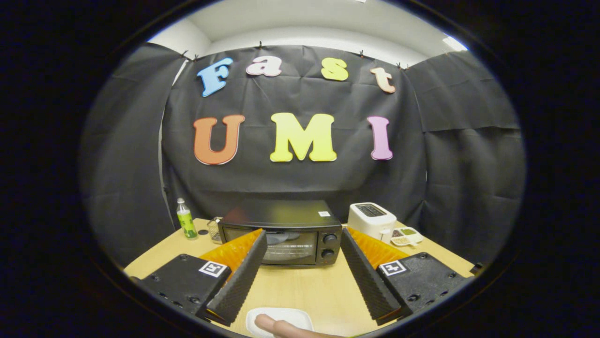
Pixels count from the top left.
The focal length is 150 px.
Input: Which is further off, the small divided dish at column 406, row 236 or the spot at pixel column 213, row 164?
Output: spot at pixel column 213, row 164
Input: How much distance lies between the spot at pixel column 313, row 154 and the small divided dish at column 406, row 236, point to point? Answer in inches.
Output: 25.0
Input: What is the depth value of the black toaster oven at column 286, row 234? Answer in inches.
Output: 13.4
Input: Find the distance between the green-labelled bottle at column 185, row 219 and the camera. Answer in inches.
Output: 17.3
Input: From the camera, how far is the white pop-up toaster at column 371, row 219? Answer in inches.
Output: 17.0
